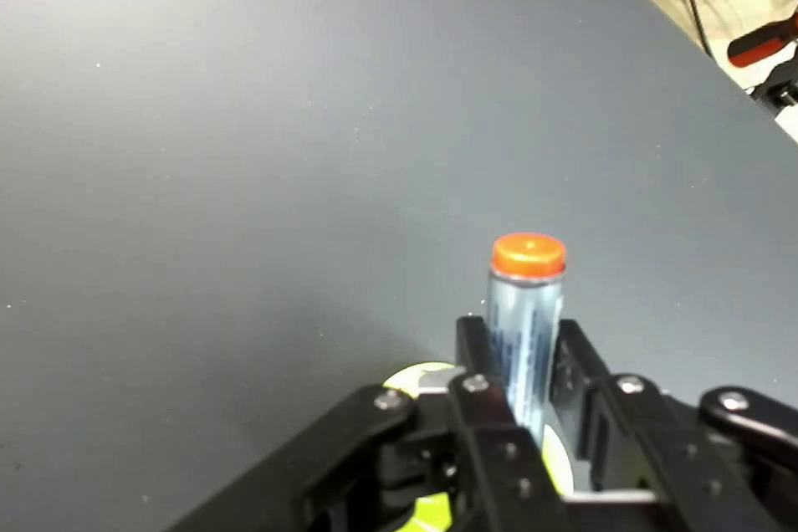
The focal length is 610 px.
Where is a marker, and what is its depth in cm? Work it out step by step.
Location: (524, 301)
Edge pixels: (490, 335), (554, 341)
Apparent size = √((554 - 490)² + (341 - 335)²) = 64 px
Physical size ≈ 1.7 cm
Depth = focal length × physical size / apparent size = 610 × 1.7 / 64 = 16.2 cm
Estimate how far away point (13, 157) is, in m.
0.311
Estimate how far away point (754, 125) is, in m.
0.376
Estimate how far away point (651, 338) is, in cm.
37.2
